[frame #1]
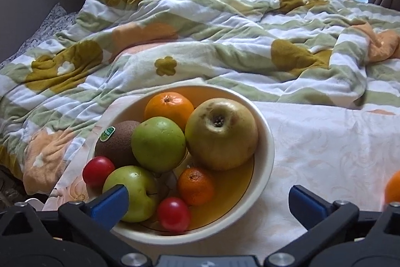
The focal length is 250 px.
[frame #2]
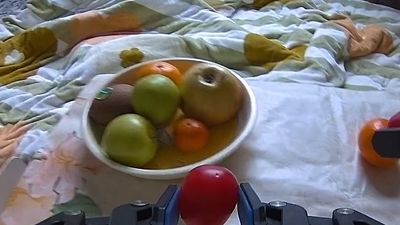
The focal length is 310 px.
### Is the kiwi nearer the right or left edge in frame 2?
left

